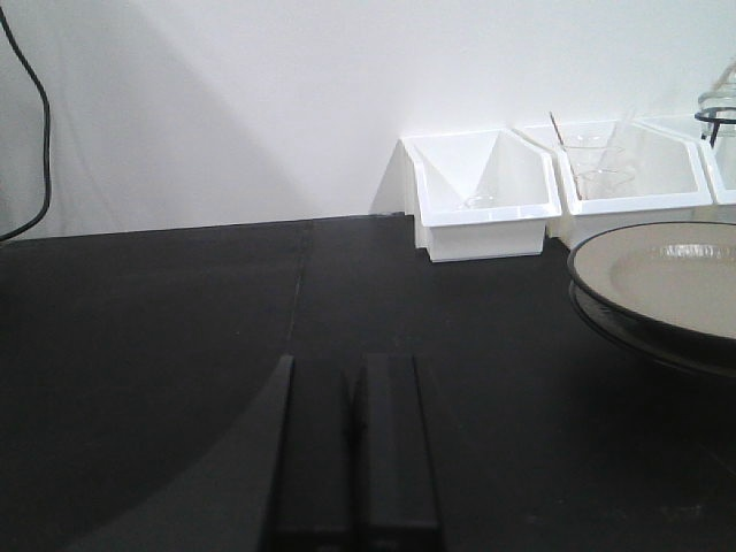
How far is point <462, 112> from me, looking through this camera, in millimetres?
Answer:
819 millimetres
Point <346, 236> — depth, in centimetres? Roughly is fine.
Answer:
78 centimetres
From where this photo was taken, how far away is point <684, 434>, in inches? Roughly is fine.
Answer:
15 inches
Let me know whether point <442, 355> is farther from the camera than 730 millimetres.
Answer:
no
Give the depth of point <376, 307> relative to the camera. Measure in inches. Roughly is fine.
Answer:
23 inches
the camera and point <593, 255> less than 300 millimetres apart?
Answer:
no
